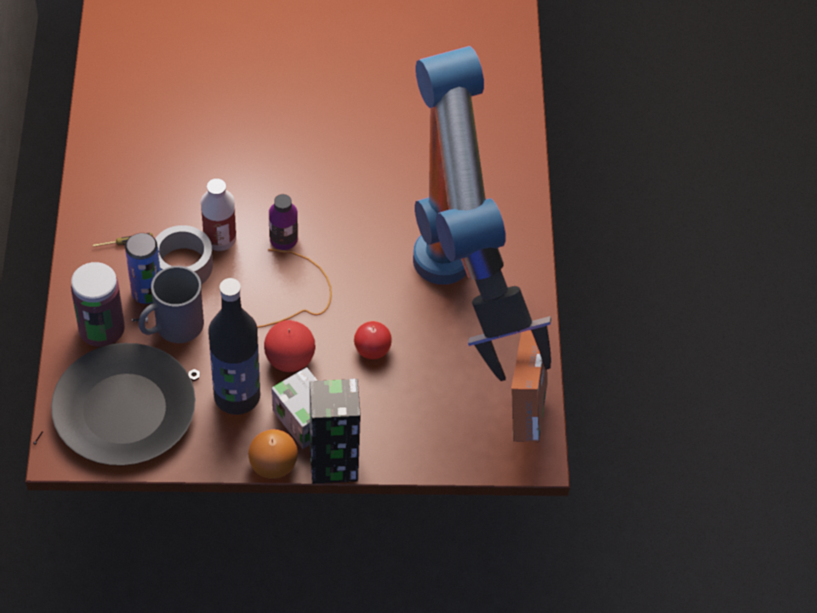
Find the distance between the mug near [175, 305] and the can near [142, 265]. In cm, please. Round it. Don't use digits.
Nine centimetres.

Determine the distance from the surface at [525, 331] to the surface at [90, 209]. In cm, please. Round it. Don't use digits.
Eighty centimetres.

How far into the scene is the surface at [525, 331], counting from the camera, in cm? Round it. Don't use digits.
Three hundred centimetres.

